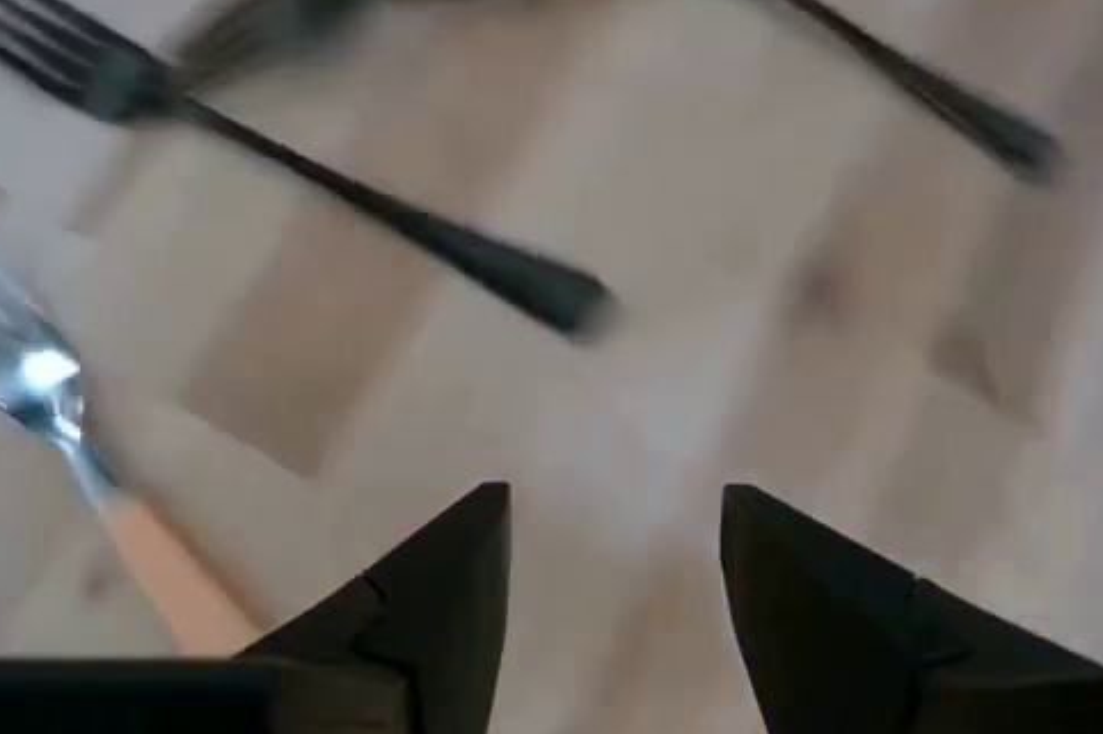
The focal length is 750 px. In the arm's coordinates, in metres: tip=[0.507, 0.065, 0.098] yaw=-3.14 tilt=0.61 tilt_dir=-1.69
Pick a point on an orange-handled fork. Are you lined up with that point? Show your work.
Orange-handled fork: pixel (92, 465)
Going straight down, the gripper lands at: (555, 545)
Offset right in the picture ≈ -0.122 m
Offset up in the picture ≈ 0.019 m
Picture right, in the arm's axes = (cos(yaw), sin(yaw)) = (cos(-3.14), sin(-3.14)) = (-1.000, -0.002)
Picture up, in the arm's axes = (-sin(yaw), cos(yaw)) = (0.002, -1.000)
Move = offset right · picture right + offset up · picture up = -0.122 · (-1.000, -0.002) + 0.019 · (0.002, -1.000) = (0.122, -0.019) m
Goal = tip + move = (0.507, 0.065) + (0.122, -0.019) = (0.629, 0.046) m
Distance to move = √(0.122² + (-0.019)²) = 0.123 m
Lined up (within 0.02 m)? 0.123 ≥ 0.02, so no
